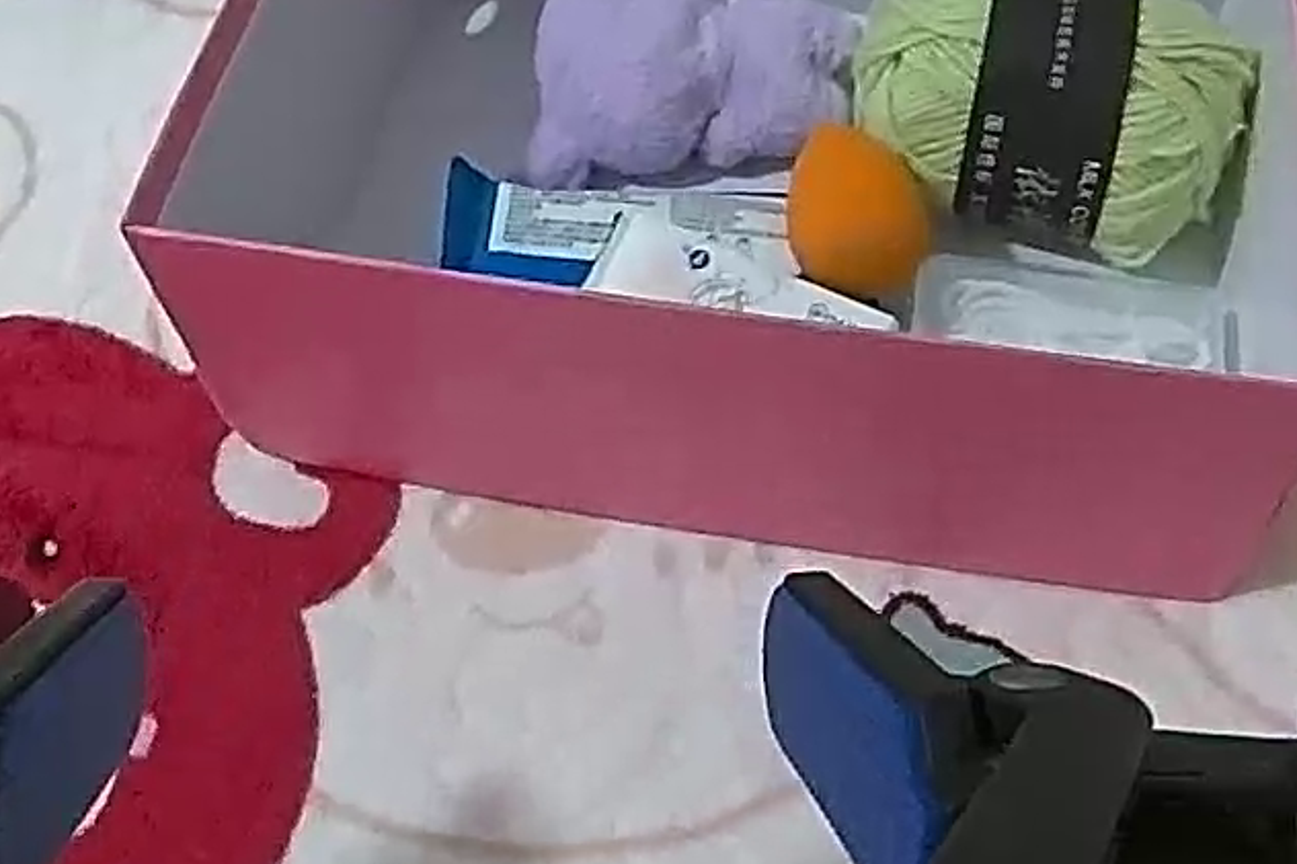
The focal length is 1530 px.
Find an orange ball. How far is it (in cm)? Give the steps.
Position in the image: (854, 206)
Edge pixels: (788, 186), (933, 244)
Span in pixels = √((933 − 788)² + (244 − 186)²) = 156 px
Real span ≈ 4.4 cm
Depth = focal length × real span / span in pixels = 1530 × 4.4 / 156 = 43.2 cm
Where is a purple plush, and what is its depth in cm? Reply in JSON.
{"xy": [672, 72], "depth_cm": 46.2}
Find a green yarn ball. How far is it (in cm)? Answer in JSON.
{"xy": [1062, 107], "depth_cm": 39.4}
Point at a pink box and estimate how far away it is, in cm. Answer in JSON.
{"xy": [721, 423], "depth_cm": 35.6}
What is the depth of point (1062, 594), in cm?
37.5
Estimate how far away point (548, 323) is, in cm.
34.3
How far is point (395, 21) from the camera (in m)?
0.523
